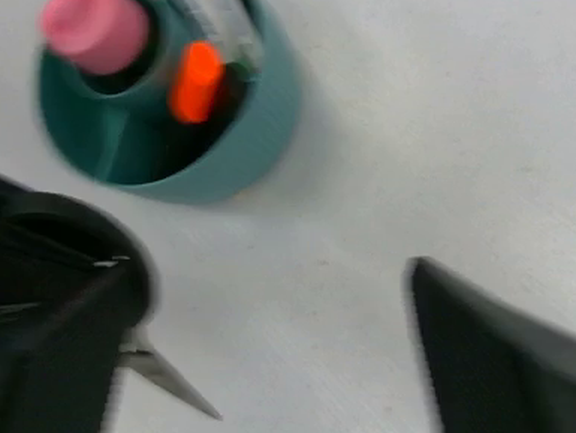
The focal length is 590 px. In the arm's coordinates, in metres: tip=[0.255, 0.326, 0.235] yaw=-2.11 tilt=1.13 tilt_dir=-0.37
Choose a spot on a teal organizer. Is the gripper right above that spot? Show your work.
Teal organizer: pixel (270, 129)
Going straight down, the gripper lands at: (397, 297)
Gap right in the image: about -0.058 m
Gap up in the image: about 0.091 m
Image right, in the arm's axes = (cos(yaw), sin(yaw)) = (cos(-2.11), sin(-2.11)) = (-0.513, -0.858)
Image up, in the arm's axes = (-sin(yaw), cos(yaw)) = (0.858, -0.513)
Move = gap right * image right + gap up * image up = -0.058 * (-0.513, -0.858) + 0.091 * (0.858, -0.513) = (0.108, 0.003) m
Target = tip + move = (0.255, 0.326) + (0.108, 0.003) = (0.363, 0.329) m
Distance to move = sqrt(0.108^2 + 0.003^2) = 0.108 m
Lined up (within 0.02 m)? 0.108 >= 0.02, so no
